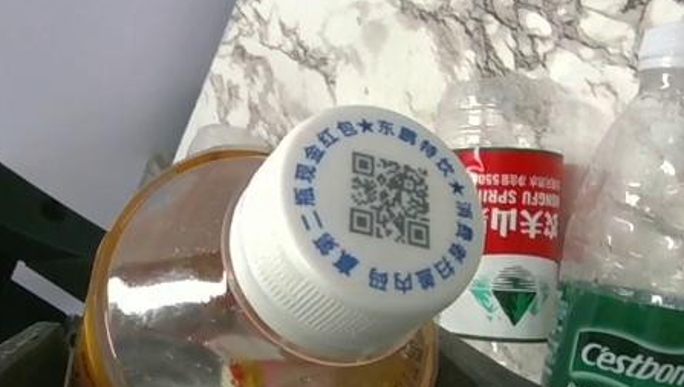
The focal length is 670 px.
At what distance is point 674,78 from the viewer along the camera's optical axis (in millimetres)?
284

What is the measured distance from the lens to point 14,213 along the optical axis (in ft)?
0.655

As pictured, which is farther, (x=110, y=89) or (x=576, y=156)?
(x=110, y=89)

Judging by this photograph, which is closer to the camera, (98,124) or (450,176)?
(450,176)

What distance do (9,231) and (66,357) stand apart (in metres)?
0.079

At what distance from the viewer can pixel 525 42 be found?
1.274 feet

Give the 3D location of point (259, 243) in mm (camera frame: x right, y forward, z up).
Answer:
(-10, 82, -6)

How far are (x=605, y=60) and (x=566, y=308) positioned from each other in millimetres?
134

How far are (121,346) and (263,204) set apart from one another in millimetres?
40

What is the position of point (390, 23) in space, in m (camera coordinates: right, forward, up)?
(0.032, 0.474, 0.116)

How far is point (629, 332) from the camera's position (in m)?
0.264

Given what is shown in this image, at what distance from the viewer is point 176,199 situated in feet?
0.364

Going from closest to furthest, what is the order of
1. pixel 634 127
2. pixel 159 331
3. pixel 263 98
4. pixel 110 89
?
pixel 159 331
pixel 634 127
pixel 263 98
pixel 110 89

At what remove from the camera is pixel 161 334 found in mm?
101

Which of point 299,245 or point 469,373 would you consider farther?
point 469,373

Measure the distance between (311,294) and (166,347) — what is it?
0.034 metres

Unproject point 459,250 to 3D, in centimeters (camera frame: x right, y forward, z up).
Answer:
(1.4, 8.4, -0.7)

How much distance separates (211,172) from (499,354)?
9.51 inches

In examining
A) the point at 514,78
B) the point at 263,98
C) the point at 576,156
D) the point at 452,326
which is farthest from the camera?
the point at 263,98

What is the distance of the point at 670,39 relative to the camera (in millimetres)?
281

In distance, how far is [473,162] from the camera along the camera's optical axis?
1.068 feet

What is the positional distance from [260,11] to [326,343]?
21.73 inches

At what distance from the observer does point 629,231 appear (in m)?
0.285
